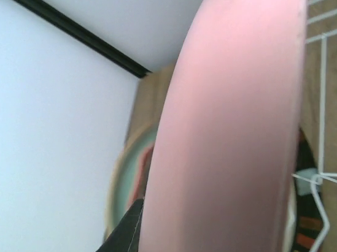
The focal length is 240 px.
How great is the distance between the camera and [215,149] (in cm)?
6.1

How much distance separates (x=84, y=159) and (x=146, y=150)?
40.7 centimetres

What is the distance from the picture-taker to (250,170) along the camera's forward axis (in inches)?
2.23

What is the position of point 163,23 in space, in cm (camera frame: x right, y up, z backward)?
(-1.4, 25.3, -58.6)

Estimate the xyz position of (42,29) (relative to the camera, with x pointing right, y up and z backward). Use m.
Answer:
(-0.311, 0.240, -0.584)

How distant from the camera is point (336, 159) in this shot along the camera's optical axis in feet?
0.925

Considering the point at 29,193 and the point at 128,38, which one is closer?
the point at 29,193

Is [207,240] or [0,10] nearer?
[207,240]

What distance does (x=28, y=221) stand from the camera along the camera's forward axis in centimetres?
48.8

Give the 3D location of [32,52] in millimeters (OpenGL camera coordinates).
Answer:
(-321, 173, -558)

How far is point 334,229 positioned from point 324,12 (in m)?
0.306

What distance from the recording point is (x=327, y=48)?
338 mm

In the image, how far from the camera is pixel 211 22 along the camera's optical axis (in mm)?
74

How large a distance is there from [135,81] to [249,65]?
72.5 centimetres

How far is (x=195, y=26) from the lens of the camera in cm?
8.1

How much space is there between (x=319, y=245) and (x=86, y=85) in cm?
59.0

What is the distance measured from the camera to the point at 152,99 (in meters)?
0.631

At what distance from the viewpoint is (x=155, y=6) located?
1.792 feet

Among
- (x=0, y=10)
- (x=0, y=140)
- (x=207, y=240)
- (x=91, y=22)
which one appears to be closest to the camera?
(x=207, y=240)

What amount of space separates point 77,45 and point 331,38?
0.573 m

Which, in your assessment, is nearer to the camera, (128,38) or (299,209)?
(299,209)

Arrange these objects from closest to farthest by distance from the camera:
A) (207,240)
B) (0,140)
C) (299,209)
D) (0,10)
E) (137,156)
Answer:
(207,240), (137,156), (299,209), (0,140), (0,10)

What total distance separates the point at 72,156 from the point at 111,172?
115mm
